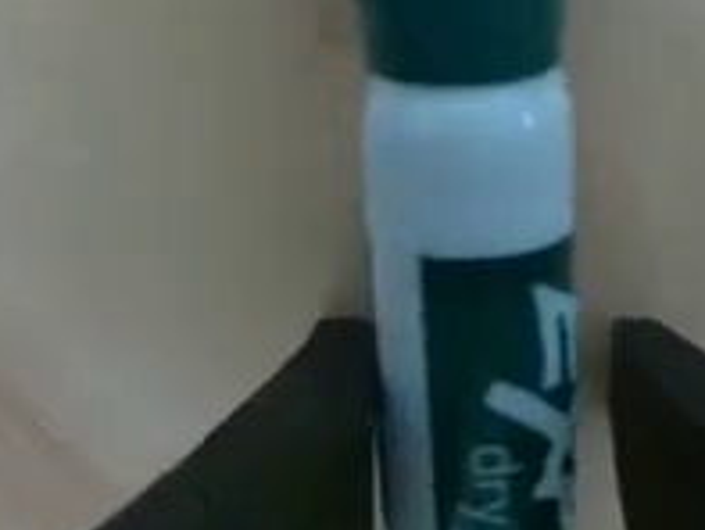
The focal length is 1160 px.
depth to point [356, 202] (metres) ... 0.103
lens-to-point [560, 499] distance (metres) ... 0.100
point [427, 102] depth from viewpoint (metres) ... 0.087
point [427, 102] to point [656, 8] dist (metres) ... 0.023
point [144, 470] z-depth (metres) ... 0.114
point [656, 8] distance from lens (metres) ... 0.096
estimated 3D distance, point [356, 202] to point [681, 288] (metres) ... 0.031
